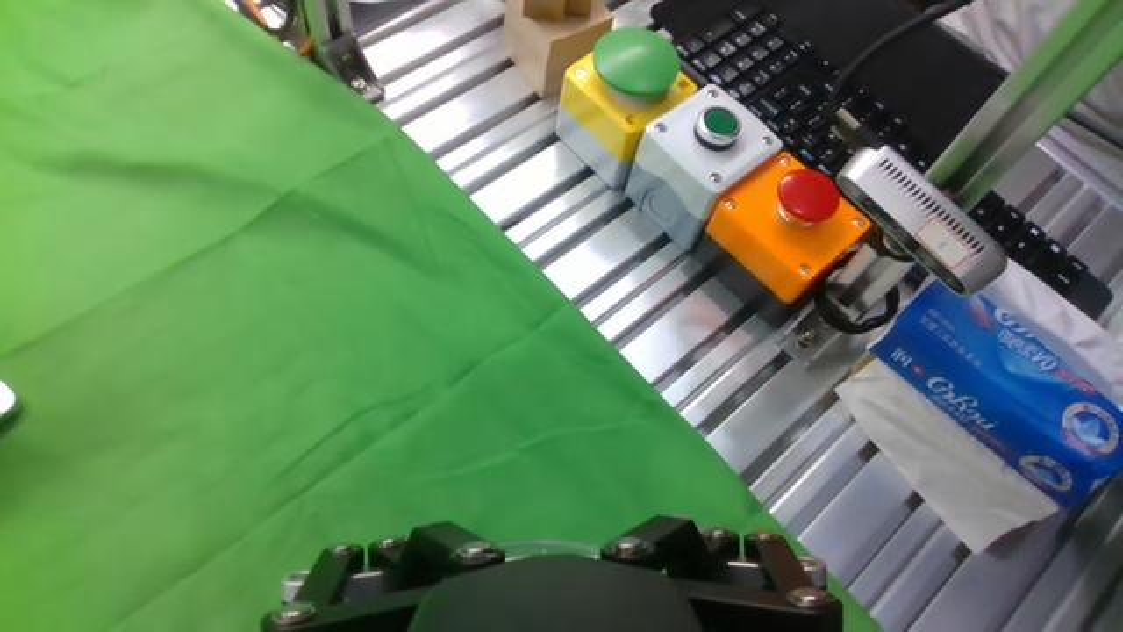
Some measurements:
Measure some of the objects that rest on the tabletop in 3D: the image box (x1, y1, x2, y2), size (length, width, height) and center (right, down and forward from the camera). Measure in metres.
yellow push button box: [556, 28, 697, 188], [0.072, 0.070, 0.087], [0.041, -0.149, 0.573] m

